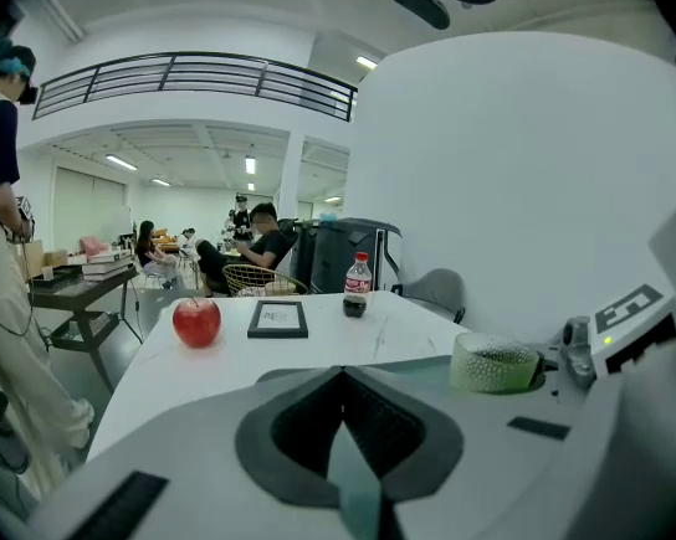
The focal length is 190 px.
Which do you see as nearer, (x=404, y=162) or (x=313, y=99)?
(x=404, y=162)

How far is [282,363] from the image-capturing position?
0.259 metres

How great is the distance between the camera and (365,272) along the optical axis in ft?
1.434

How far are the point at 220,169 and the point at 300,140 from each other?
9.353ft

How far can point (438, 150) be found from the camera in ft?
4.324

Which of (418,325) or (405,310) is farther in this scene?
(405,310)

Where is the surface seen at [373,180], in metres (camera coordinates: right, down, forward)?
(0.421, -1.073, 2.104)

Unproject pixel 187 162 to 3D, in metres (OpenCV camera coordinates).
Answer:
(-3.524, -2.548, 3.351)

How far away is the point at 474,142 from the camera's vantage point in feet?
3.394

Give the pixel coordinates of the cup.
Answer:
(496, 364)

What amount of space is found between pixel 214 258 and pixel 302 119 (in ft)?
7.623

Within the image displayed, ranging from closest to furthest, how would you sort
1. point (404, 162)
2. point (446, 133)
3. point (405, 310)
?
point (405, 310)
point (446, 133)
point (404, 162)

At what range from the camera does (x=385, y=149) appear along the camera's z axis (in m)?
1.902

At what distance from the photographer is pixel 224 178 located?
433.2cm

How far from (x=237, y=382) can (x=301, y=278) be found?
1.801 m

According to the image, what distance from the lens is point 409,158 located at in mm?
1598

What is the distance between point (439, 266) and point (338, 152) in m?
2.650

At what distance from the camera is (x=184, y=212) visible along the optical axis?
434.9 cm
